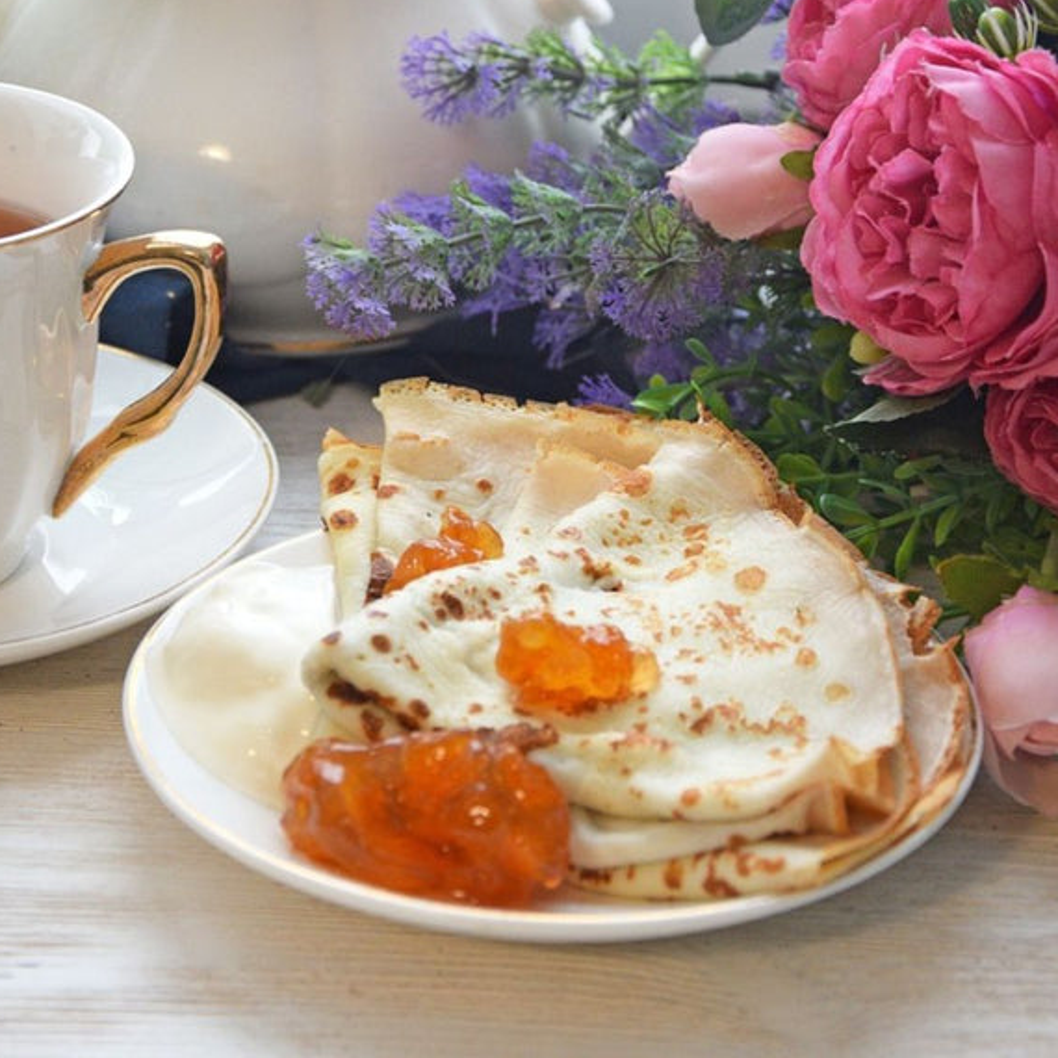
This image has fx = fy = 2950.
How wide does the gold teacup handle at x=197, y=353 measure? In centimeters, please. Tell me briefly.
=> 3.0 cm wide.
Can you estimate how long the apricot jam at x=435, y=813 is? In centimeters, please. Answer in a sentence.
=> That's around 5.3 cm.
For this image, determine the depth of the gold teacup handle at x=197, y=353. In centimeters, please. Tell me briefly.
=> Maybe 66.8 cm.
